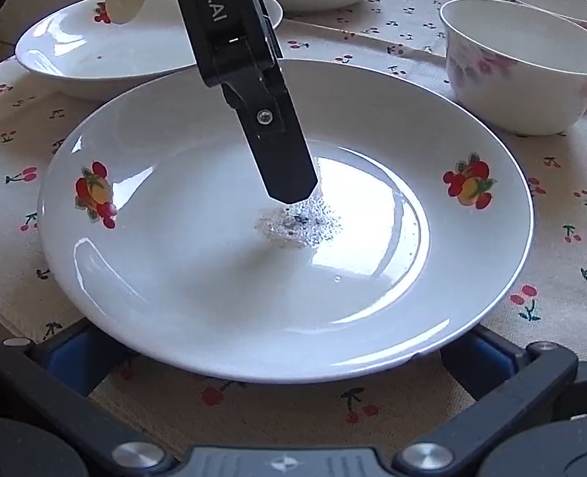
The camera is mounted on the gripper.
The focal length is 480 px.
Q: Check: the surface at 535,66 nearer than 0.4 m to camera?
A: Yep.
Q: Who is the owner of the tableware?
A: The photo cannot show this.
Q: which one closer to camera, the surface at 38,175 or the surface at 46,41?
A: the surface at 38,175
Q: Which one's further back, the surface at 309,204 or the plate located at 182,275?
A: The surface at 309,204 is farther.
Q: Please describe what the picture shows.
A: A black tool points down at a small patch of speckled powder on a white plate with fruit prints, with other white dishes nearby on a patterned cloth.
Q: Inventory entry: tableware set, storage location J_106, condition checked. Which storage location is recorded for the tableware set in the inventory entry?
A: The recorded storage location is J_106.
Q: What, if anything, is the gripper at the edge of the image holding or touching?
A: Nothing is clearly held.
